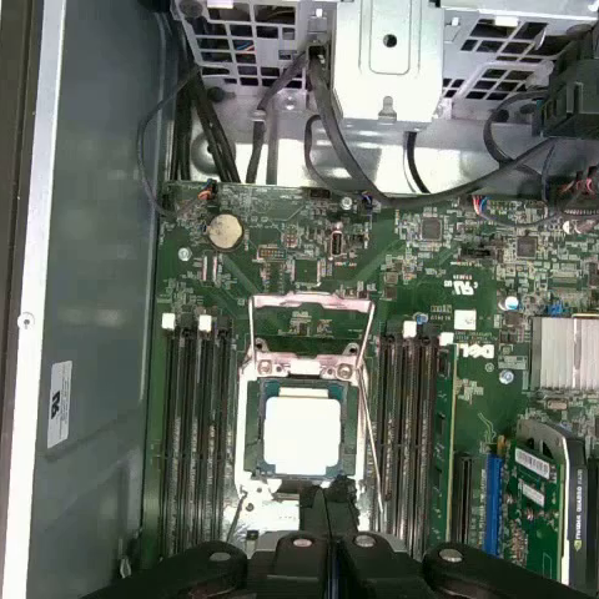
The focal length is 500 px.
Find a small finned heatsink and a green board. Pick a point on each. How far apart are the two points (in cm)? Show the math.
Small finned heatsink: pixel (574, 353), depth ≈ 28.6 cm
Green board: pixel (484, 267), depth ≈ 29.8 cm
Offset across the image ≈ 7.0 cm
Depth offset = 29.8 − 28.6 = 1.2 cm
Distance = √(offset across the image² + depth offset²) = √(7.0² + 1.2²) = 7.1 cm
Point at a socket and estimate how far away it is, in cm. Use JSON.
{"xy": [261, 493], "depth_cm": 28.8}
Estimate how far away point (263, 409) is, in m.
0.29
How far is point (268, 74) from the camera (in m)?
0.29
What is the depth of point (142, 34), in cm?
25.5
